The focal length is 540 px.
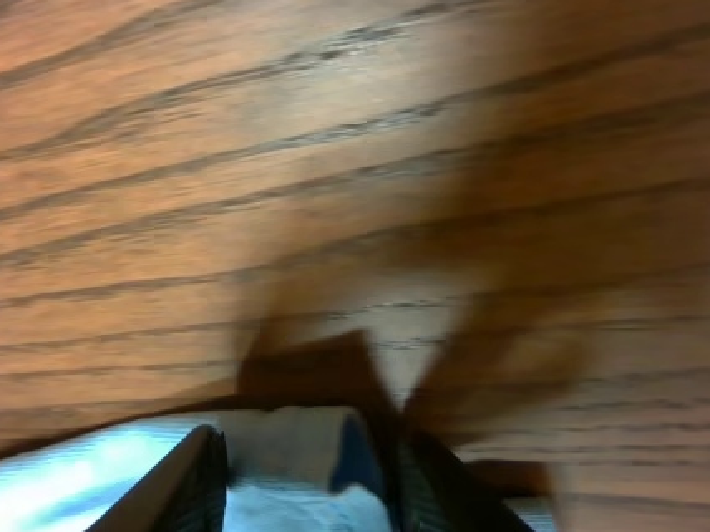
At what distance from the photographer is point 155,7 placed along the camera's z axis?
7.3 cm

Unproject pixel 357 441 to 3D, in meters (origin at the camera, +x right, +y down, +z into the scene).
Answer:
(0.000, 0.031, 0.095)

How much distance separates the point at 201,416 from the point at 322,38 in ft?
0.25

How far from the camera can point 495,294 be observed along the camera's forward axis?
0.275 feet

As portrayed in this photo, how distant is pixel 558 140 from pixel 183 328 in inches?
2.74

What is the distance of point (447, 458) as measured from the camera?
8.0 cm

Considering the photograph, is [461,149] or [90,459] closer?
[461,149]

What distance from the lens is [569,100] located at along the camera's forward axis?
0.07 meters

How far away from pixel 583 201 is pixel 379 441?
0.06 m

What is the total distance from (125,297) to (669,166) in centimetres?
8.8

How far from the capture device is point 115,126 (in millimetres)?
82

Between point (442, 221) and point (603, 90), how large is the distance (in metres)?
0.03

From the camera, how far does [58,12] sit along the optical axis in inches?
2.96

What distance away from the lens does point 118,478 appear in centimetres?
11.3

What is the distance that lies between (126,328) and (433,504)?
6.4 cm

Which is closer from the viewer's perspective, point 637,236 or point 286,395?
point 637,236

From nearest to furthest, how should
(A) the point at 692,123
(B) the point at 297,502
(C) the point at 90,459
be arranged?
(A) the point at 692,123 → (B) the point at 297,502 → (C) the point at 90,459

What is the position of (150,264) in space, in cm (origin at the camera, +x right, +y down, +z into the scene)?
(-3.6, 0.0, 9.3)

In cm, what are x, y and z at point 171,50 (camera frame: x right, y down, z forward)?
(-2.6, -3.1, 7.5)

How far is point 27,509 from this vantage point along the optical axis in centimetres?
12.0

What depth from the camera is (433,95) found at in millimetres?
72

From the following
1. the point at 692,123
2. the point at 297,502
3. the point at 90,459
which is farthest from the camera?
the point at 90,459

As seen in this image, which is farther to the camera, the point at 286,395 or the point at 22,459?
the point at 22,459
